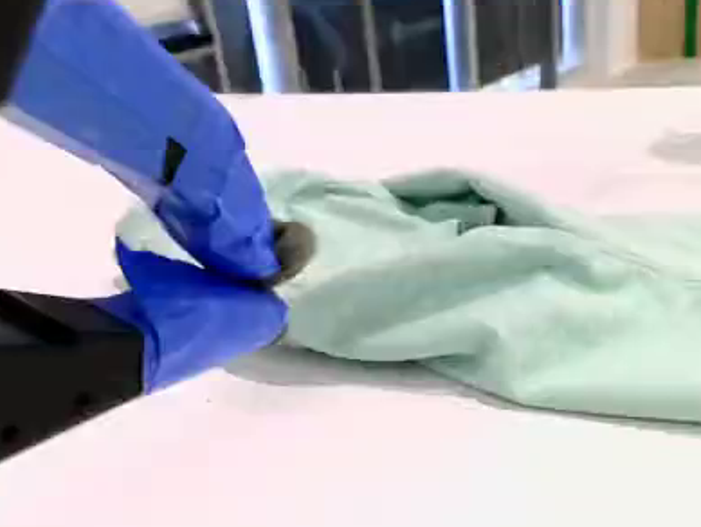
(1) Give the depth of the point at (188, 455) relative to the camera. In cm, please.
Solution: The depth is 20.6 centimeters.
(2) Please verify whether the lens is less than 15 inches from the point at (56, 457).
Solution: Yes.
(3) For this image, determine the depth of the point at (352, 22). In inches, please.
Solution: 81.6 inches, roughly.
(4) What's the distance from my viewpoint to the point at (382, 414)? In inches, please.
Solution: Roughly 8.4 inches.
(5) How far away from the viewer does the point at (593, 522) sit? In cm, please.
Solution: The point at (593, 522) sits about 16.2 centimeters away.
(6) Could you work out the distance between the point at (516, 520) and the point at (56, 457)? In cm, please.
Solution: Looks like 12.7 centimeters.
